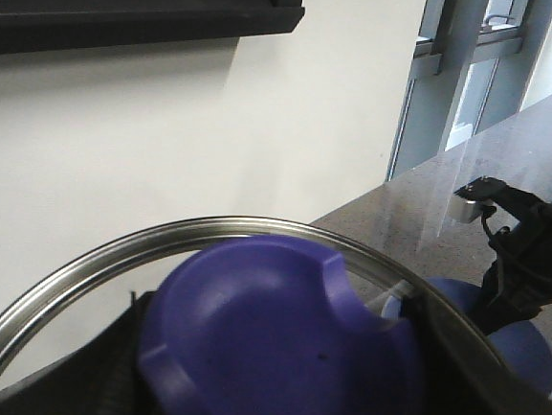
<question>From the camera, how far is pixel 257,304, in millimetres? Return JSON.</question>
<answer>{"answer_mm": 101}</answer>
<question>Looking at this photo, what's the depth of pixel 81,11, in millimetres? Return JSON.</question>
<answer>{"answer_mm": 284}</answer>
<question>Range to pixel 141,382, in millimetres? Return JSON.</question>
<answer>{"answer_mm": 86}</answer>
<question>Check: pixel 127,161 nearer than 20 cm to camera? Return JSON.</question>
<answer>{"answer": false}</answer>
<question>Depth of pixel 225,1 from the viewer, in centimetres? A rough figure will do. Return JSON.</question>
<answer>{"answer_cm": 37}</answer>
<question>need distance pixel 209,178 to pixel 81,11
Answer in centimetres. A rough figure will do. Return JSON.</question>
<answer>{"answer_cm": 25}</answer>
